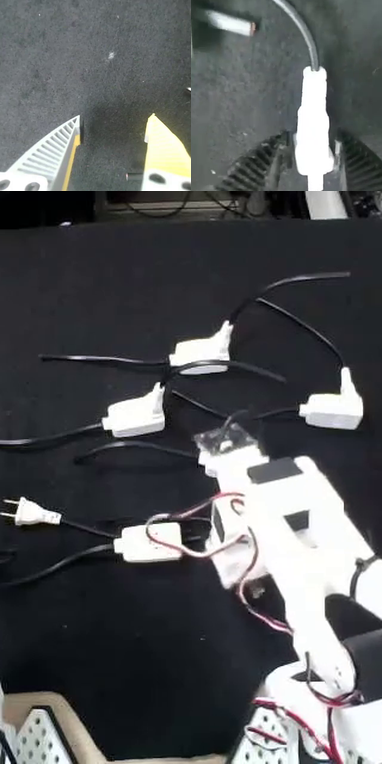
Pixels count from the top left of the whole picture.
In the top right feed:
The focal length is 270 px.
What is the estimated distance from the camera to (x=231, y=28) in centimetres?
10.4

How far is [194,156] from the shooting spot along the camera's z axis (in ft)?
0.489

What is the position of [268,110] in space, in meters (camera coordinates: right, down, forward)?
(-0.008, 0.007, 0.127)

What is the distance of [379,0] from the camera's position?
0.095m

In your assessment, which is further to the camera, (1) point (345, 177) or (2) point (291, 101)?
(2) point (291, 101)

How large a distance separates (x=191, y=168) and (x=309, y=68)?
0.297ft

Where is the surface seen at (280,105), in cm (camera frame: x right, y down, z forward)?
(-0.3, 0.5, 12.5)

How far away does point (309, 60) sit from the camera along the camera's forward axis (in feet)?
0.365

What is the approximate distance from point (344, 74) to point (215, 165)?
0.284 ft

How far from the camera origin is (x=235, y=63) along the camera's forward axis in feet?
0.380

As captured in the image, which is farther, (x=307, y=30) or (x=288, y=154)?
(x=288, y=154)

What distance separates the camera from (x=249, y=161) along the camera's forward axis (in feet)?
0.353

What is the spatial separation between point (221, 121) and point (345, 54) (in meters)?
0.067

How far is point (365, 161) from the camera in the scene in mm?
104

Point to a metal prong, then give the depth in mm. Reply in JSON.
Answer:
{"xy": [229, 21], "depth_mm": 103}

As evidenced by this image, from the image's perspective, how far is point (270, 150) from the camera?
11.5 cm

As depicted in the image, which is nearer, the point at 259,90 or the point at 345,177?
the point at 345,177

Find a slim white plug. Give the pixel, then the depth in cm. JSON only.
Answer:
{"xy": [314, 133], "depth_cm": 11.2}

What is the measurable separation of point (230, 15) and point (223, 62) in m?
0.020
